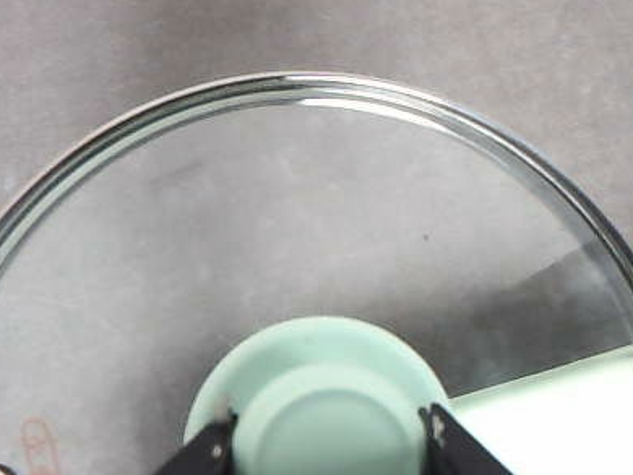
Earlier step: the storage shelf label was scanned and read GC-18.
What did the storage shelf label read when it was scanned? The storage shelf label read GC-18.
hey which is further back, the round green knob at pixel column 328, row 456 or the spot at pixel column 564, row 425 The spot at pixel column 564, row 425
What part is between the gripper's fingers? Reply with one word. Knob
Q: distance between the spot at pixel column 564, row 425 and the round green knob at pixel column 328, row 456? About 219 mm
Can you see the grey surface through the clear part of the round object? Yes, you can.
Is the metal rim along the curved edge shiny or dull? The metal rim is shiny.
How far is it from the spot at pixel column 458, row 239 over to the spot at pixel column 338, row 26? About 141 mm
Now find how far the spot at pixel column 400, row 376 is from the spot at pixel column 315, row 17. About 346 mm
